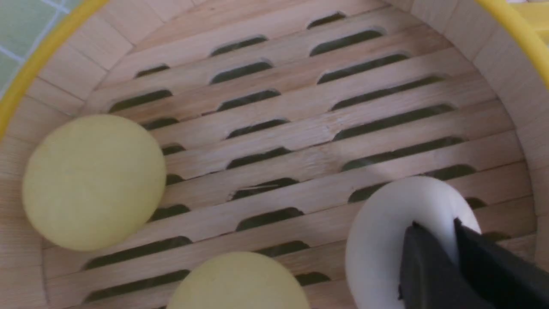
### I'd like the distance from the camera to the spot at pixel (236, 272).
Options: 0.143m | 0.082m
0.143m

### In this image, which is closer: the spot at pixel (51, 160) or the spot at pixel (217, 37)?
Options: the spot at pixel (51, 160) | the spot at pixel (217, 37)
the spot at pixel (51, 160)

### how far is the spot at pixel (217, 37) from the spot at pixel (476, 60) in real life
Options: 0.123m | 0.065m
0.123m

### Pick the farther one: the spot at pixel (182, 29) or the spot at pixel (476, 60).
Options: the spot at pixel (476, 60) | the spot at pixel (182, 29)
the spot at pixel (182, 29)

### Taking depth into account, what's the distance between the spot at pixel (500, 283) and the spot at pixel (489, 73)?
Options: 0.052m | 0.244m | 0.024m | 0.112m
0.112m

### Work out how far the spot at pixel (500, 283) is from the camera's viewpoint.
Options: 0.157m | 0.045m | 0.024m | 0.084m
0.084m

